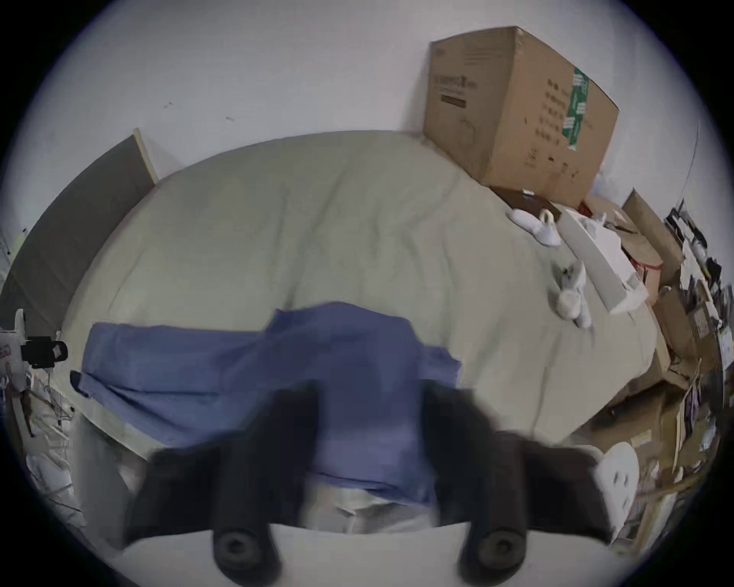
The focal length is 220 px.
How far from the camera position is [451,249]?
0.339 m

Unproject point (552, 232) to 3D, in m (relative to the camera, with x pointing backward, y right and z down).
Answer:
(-0.354, 0.413, -0.137)

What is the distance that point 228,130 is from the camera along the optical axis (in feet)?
2.309

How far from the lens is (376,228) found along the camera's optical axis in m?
0.361

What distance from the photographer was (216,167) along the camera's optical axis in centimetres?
63.4

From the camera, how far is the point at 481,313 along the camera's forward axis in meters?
0.270

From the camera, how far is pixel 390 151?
2.033 ft

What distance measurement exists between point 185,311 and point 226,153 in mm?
917

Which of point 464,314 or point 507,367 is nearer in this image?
point 507,367

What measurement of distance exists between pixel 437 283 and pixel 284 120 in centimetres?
101.6

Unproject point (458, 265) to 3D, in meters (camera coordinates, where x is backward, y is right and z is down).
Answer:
(-0.319, 0.144, -0.045)

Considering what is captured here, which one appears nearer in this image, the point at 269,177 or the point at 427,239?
the point at 427,239

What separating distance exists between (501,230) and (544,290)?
0.156 meters

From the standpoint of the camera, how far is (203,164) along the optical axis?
0.695m

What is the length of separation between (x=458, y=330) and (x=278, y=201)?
42.6 cm

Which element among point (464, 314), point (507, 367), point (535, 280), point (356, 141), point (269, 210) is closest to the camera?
point (507, 367)

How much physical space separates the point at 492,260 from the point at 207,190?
0.774 meters

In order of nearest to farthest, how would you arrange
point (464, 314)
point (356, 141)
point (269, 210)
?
point (464, 314)
point (269, 210)
point (356, 141)

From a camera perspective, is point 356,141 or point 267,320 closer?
point 267,320

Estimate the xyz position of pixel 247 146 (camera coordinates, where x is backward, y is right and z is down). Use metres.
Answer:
(-0.774, -0.566, -0.702)

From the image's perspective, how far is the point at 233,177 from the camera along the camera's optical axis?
533 millimetres

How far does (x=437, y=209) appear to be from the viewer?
40.8cm

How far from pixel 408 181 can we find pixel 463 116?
0.370 metres
